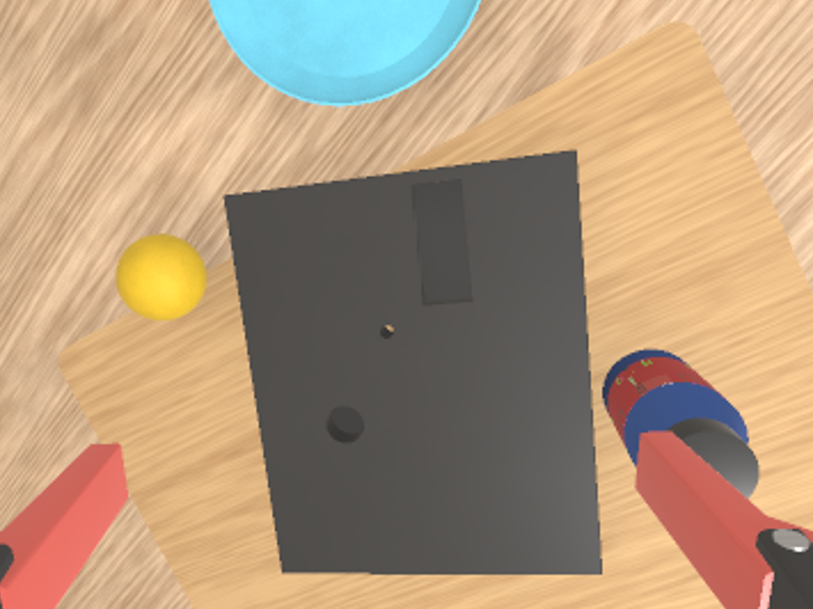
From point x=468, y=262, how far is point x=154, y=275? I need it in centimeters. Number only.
14.5
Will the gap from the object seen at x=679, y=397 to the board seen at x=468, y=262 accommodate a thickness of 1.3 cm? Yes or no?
No.
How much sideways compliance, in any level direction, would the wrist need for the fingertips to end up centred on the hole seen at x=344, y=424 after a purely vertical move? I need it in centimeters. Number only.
7.3
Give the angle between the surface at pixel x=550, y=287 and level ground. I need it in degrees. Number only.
0
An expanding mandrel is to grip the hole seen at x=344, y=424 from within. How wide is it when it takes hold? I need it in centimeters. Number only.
2.0
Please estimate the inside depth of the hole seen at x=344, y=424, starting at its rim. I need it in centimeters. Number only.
1.3
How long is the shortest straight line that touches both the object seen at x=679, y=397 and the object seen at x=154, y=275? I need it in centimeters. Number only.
19.8
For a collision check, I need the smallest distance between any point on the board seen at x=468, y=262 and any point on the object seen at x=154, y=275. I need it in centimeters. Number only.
1.5
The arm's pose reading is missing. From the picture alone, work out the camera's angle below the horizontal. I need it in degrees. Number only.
77
